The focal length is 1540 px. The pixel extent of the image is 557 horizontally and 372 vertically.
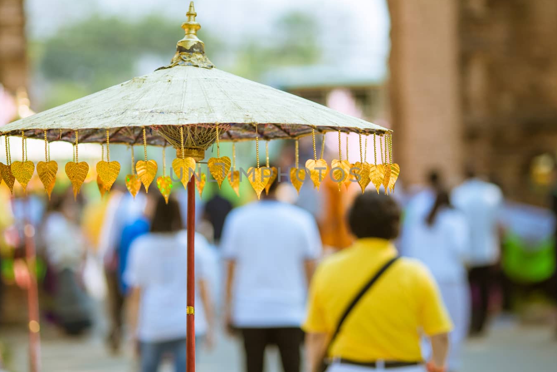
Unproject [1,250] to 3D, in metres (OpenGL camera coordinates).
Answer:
(-3.50, -0.82, -19.44)

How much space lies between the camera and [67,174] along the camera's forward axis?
5.08 m

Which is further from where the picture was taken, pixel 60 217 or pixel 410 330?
pixel 60 217

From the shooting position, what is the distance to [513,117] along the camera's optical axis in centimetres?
2473

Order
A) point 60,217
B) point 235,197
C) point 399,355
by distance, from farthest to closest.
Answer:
point 235,197 > point 60,217 > point 399,355

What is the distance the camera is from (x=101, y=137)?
23.3 ft

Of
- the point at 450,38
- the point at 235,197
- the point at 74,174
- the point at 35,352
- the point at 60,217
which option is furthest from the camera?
the point at 235,197

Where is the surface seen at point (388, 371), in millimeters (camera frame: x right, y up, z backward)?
(476, -803, -6688)

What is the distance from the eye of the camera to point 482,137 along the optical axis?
79.1ft

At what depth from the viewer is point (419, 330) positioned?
715 cm

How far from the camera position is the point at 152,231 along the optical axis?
9988 mm

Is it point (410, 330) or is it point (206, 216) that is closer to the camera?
point (410, 330)

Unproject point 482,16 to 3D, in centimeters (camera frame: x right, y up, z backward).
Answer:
(320, 265, -2412)

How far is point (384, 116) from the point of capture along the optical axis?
48.6 meters

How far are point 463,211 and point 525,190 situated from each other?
6.56 m

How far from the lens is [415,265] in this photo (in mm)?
7025

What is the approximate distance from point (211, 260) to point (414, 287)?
5.49 m

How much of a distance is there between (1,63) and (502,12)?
8.02 m

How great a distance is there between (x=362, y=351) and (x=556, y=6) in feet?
61.7

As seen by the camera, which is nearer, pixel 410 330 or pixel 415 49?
pixel 410 330

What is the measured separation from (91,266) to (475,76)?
350 inches

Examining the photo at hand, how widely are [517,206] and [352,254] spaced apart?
15.2 meters

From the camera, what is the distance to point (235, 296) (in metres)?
10.5
